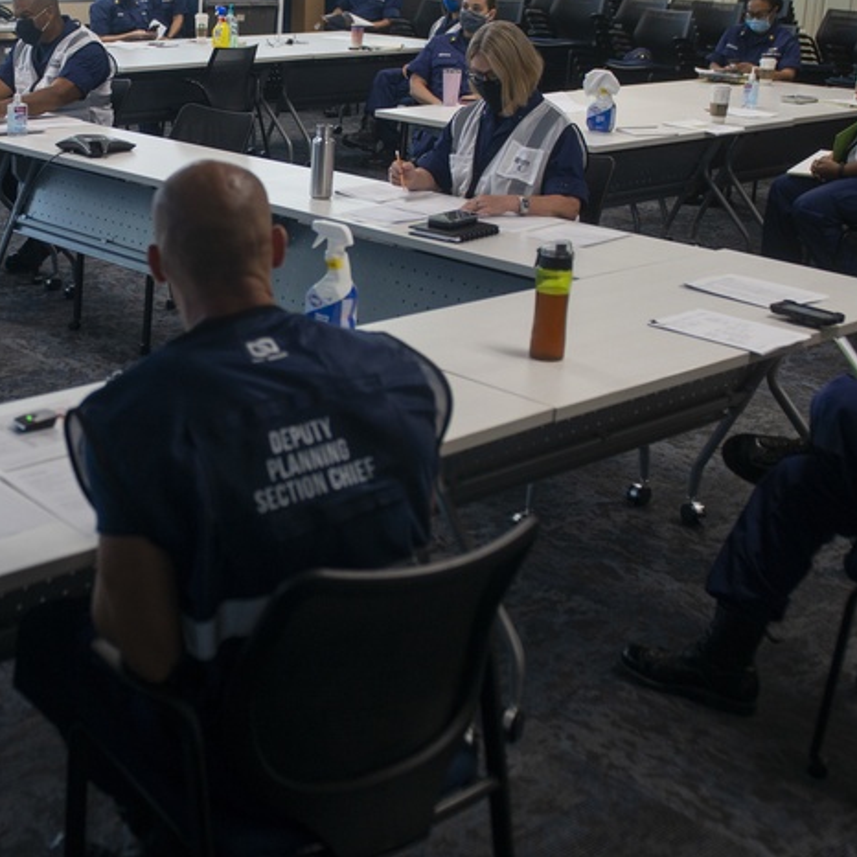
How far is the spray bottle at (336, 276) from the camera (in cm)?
286.9
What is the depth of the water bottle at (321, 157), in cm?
439.8
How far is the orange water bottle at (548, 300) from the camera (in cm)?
282.6
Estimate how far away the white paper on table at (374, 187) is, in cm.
453.9
